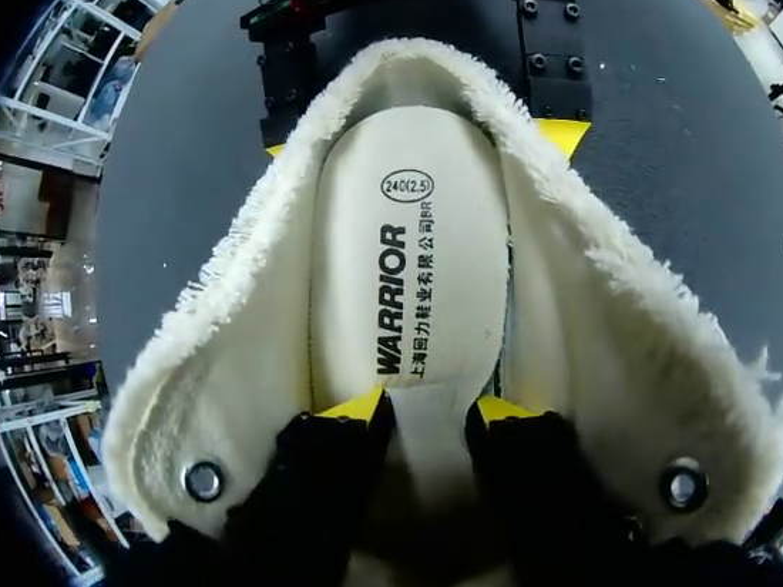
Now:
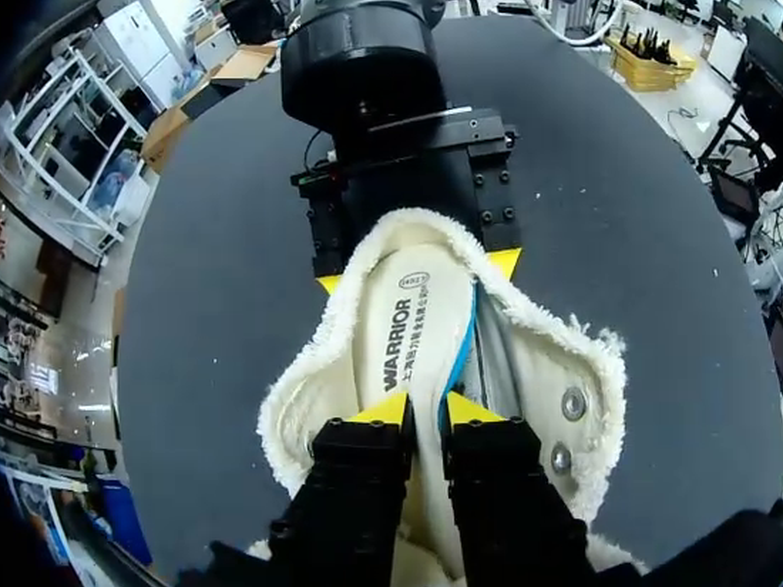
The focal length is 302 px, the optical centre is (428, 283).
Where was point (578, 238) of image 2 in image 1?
[655, 137]
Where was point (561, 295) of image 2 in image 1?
[628, 209]
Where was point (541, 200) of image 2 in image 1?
[608, 74]
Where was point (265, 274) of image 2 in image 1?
[221, 151]
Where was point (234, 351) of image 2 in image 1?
[184, 253]
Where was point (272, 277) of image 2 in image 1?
[228, 153]
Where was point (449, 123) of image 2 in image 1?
out of view
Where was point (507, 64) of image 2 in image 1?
out of view
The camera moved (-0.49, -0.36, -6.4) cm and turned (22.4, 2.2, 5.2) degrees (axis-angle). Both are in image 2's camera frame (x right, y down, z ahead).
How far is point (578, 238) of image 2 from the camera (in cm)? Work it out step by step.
Match in image 1: (655, 137)
Lens distortion: too large to triangulate
Depth ≈ 18.8 cm
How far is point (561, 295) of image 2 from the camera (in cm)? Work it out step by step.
Match in image 1: (628, 209)
Lens distortion: too large to triangulate
Depth ≈ 17.5 cm
